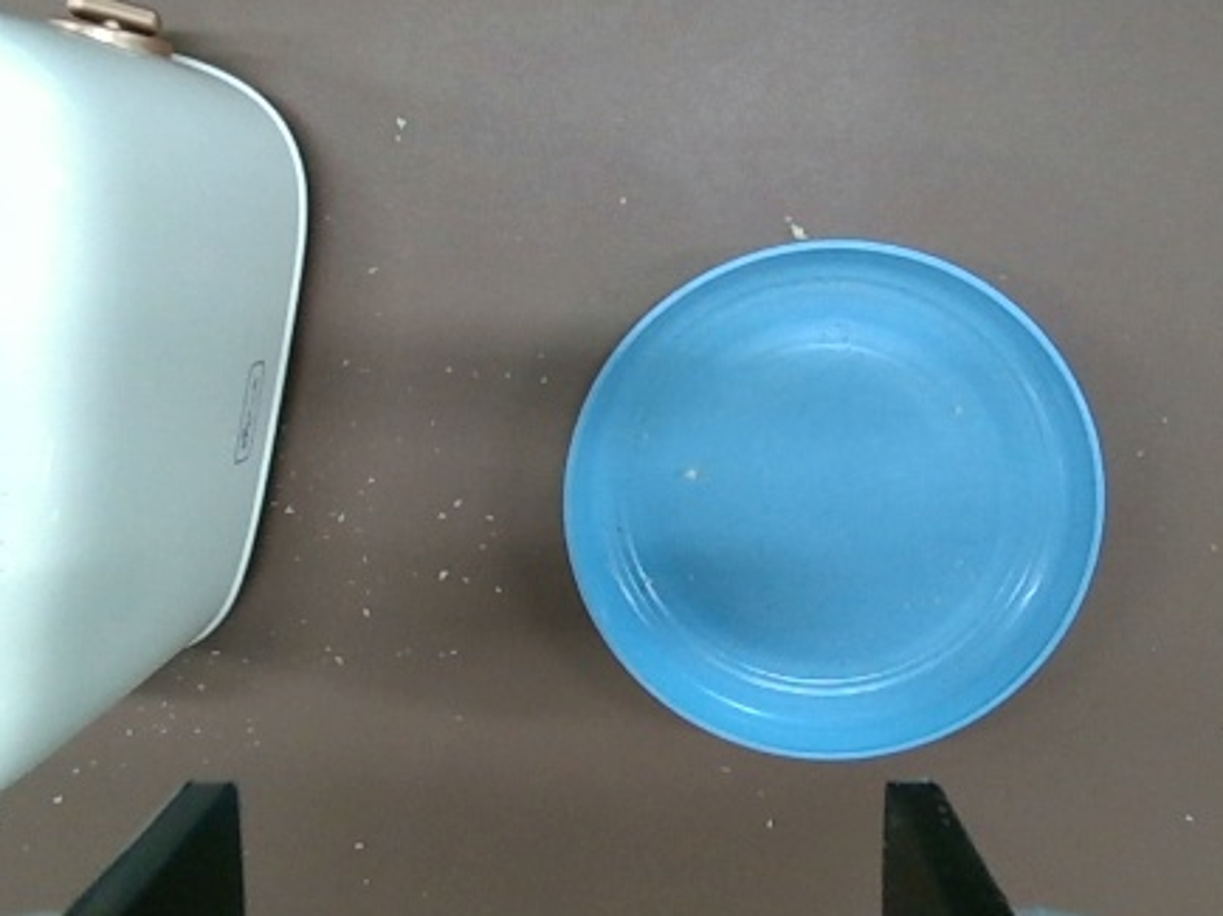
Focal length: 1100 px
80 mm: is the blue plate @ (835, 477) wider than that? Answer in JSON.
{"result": true}
